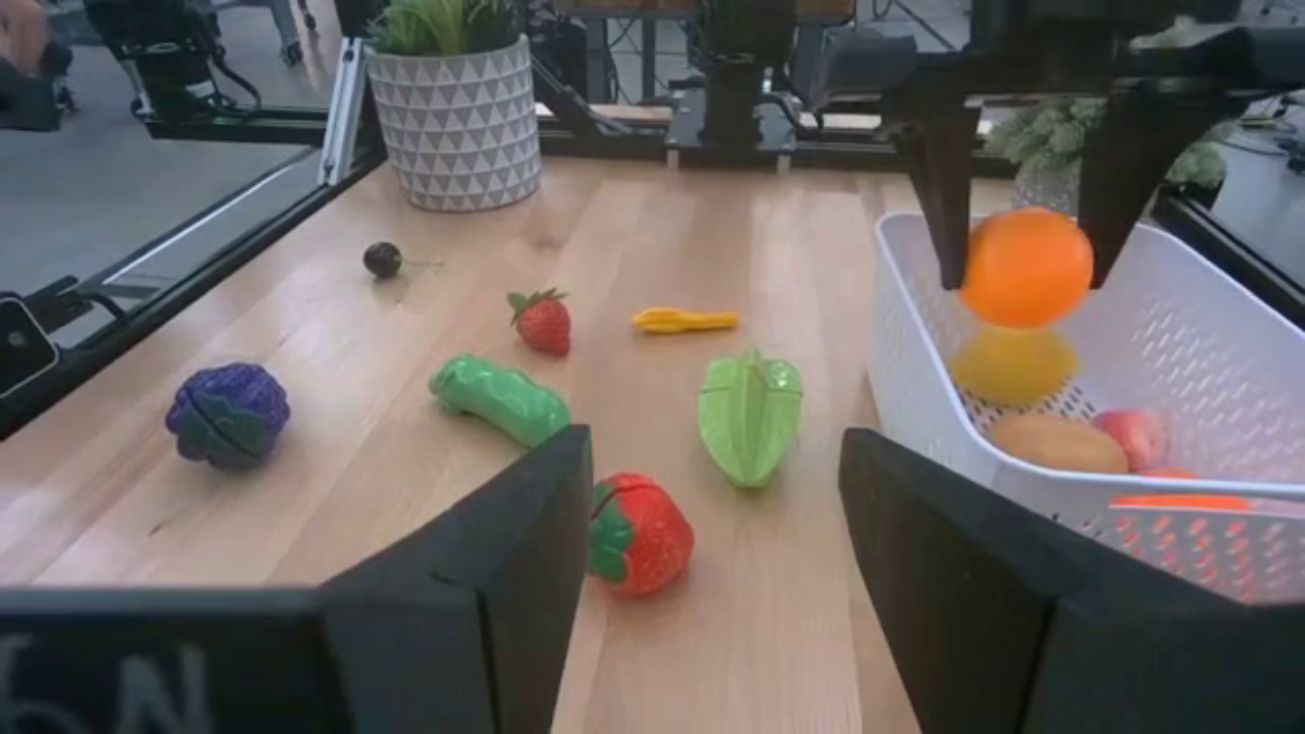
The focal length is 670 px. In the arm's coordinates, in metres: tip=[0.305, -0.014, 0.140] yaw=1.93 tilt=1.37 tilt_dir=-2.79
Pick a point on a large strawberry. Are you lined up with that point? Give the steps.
Large strawberry: pixel (637, 533)
Going straight down, the gripper lands: below the picture
Error right in the picture ≈ -0.013 m
Error up in the picture ≈ 0.093 m
Picture right, in the arm's axes = (cos(yaw), sin(yaw)) = (cos(1.93), sin(1.93)) = (-0.352, 0.936)
Picture up, in the arm's axes = (-sin(yaw), cos(yaw)) = (-0.936, -0.352)
Move = error right · picture right + error up · picture up = -0.013 · (-0.352, 0.936) + 0.093 · (-0.936, -0.352) = (-0.082, -0.045) m
New position = tip + move = (0.305, -0.014) + (-0.082, -0.045) = (0.223, -0.059) m
Length of the move = √((-0.082)² + (-0.045)²) = 0.094 m
Lined up (within 0.02 m)? 0.094 ≥ 0.02, so no
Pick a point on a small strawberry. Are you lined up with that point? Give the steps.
Small strawberry: pixel (541, 321)
Going straight down, the gripper lands: below the picture
Error right in the picture ≈ -0.071 m
Error up in the picture ≈ 0.260 m
Picture right, in the arm's axes = (cos(yaw), sin(yaw)) = (cos(1.93), sin(1.93)) = (-0.352, 0.936)
Picture up, in the arm's axes = (-sin(yaw), cos(yaw)) = (-0.936, -0.352)
Move = error right · picture right + error up · picture up = -0.071 · (-0.352, 0.936) + 0.260 · (-0.936, -0.352) = (-0.218, -0.158) m
New position = tip + move = (0.305, -0.014) + (-0.218, -0.158) = (0.087, -0.172) m
Length of the move = √((-0.218)² + (-0.158)²) = 0.269 m
Lined up (within 0.02 m)? 0.269 ≥ 0.02, so no
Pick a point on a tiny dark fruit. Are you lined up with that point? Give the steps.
Tiny dark fruit: pixel (382, 259)
Going straight down, the gripper lands: below the picture
Error right in the picture ≈ -0.196 m
Error up in the picture ≈ 0.351 m
Picture right, in the arm's axes = (cos(yaw), sin(yaw)) = (cos(1.93), sin(1.93)) = (-0.352, 0.936)
Picture up, in the arm's axes = (-sin(yaw), cos(yaw)) = (-0.936, -0.352)
Move = error right · picture right + error up · picture up = -0.196 · (-0.352, 0.936) + 0.351 · (-0.936, -0.352) = (-0.260, -0.307) m
New position = tip + move = (0.305, -0.014) + (-0.260, -0.307) = (0.045, -0.321) m
Length of the move = √((-0.260)² + (-0.307)²) = 0.402 m
Lined up (within 0.02 m)? 0.402 ≥ 0.02, so no
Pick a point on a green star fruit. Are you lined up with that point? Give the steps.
Green star fruit: pixel (753, 414)
Going straight down, the gripper lands: below the picture
Error right in the picture ≈ 0.039 m
Error up in the picture ≈ 0.163 m
Picture right, in the arm's axes = (cos(yaw), sin(yaw)) = (cos(1.93), sin(1.93)) = (-0.352, 0.936)
Picture up, in the arm's axes = (-sin(yaw), cos(yaw)) = (-0.936, -0.352)
Move = error right · picture right + error up · picture up = 0.039 · (-0.352, 0.936) + 0.163 · (-0.936, -0.352) = (-0.166, -0.021) m
New position = tip + move = (0.305, -0.014) + (-0.166, -0.021) = (0.139, -0.035) m
Length of the move = √((-0.166)² + (-0.021)²) = 0.167 m
Lined up (within 0.02 m)? 0.167 ≥ 0.02, so no
